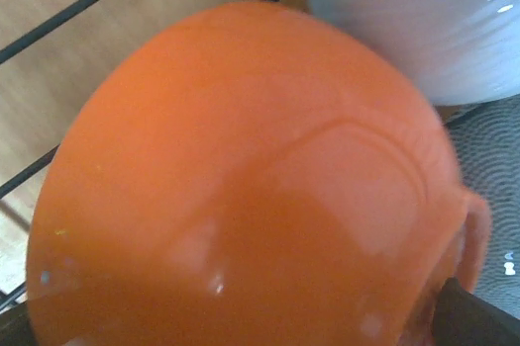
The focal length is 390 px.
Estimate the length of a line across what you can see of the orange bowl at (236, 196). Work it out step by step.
Actual size ≈ 8.7 cm
Edge pixels: (36, 207), (466, 207)
Size in pixels = 466 - 36 = 430 px
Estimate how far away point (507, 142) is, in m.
0.15
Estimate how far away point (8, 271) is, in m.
0.13
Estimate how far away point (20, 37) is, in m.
0.11
